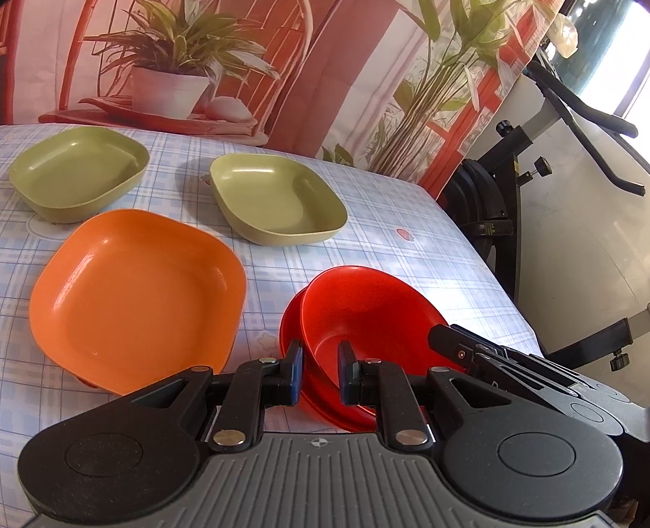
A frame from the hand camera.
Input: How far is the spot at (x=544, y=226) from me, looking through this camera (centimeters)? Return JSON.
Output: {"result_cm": 87.0}
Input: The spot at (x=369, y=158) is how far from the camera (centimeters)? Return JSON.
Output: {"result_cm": 68.7}
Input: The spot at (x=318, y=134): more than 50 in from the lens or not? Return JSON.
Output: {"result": false}
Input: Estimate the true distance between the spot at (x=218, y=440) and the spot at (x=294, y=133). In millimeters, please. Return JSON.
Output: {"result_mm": 615}
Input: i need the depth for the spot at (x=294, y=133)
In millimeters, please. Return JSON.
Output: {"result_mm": 589}
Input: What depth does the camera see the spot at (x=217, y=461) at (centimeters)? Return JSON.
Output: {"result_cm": 4.9}
